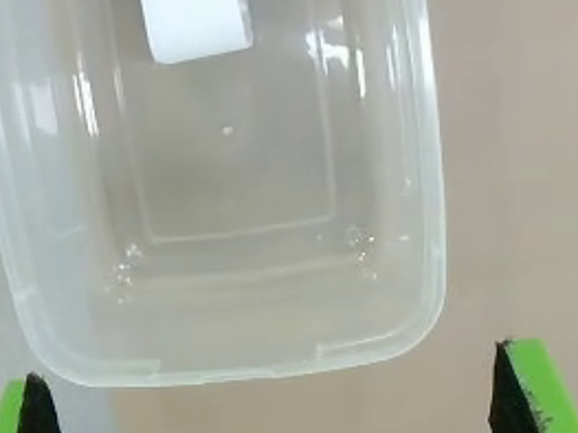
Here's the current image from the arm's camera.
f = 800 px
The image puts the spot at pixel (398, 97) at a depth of 384 millimeters.
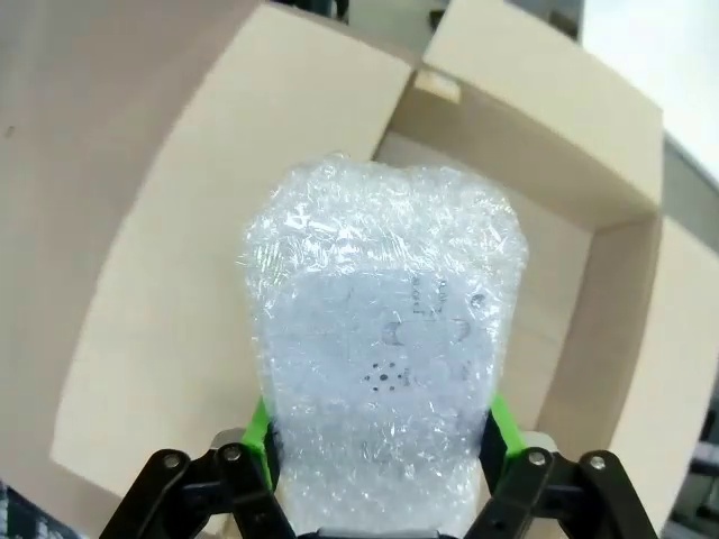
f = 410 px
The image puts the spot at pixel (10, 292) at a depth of 299 millimeters.
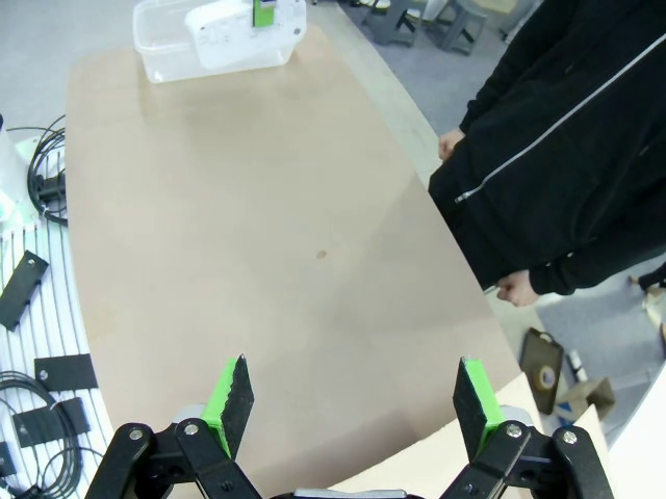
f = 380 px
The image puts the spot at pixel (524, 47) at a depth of 563 millimeters.
